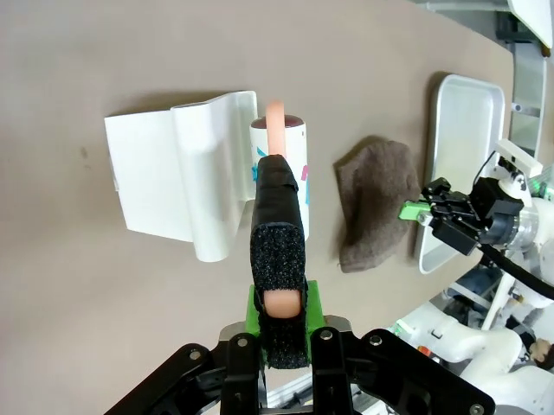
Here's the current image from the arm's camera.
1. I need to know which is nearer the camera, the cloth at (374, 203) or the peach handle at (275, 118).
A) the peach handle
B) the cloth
A) the peach handle
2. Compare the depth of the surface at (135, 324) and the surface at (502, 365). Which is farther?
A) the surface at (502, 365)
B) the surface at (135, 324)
A) the surface at (502, 365)
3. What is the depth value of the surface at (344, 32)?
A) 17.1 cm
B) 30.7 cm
B) 30.7 cm
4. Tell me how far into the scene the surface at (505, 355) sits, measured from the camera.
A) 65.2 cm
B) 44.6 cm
A) 65.2 cm
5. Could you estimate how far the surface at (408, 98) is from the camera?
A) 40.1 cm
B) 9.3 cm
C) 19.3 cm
A) 40.1 cm
